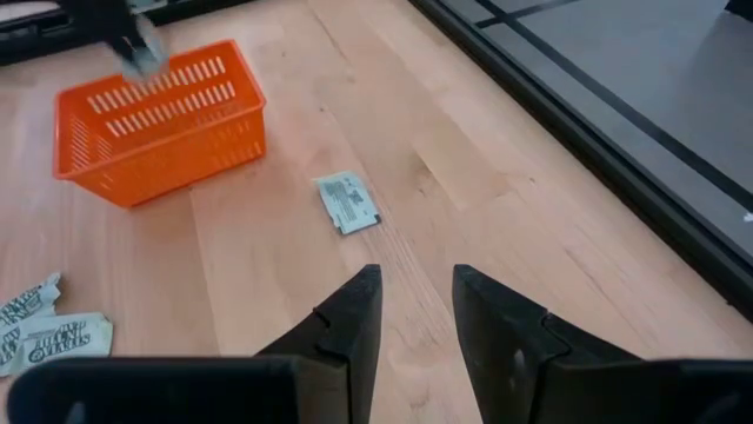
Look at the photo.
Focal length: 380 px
distance from the paper seen at x=344, y=192 to the orange bin seen at x=160, y=118 - 199 mm
required jaw opening for the paper seen at x=344, y=192 - 34 mm
camera range to the paper seen at x=344, y=192 - 303 mm
the orange bin depth estimate - 356 mm
